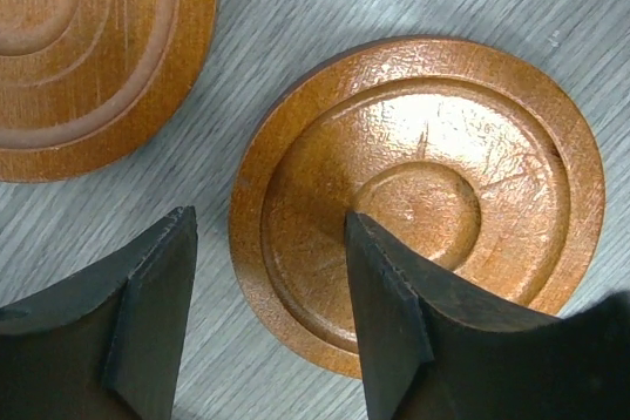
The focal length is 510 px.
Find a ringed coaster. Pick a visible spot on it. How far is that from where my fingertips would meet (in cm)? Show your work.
Where the fingertips would meet: pixel (269, 220), depth ~ 14.9 cm
Ringed coaster: pixel (428, 135), depth ~ 14.3 cm
Forward = object depth - fingertip depth = 14.3 - 14.9 = -0.6 cm
Right of the fingertips ~ 4.5 cm
Down from the fingertips ~ -2.5 cm
Total distance = sqrt(forward**2 + right**2 + down**2) = sqrt((-0.6)**2 + 4.5**2 + (-2.5)**2) = 5.2 cm
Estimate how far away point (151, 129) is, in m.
0.137
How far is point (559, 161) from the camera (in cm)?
14.5
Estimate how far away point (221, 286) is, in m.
0.165
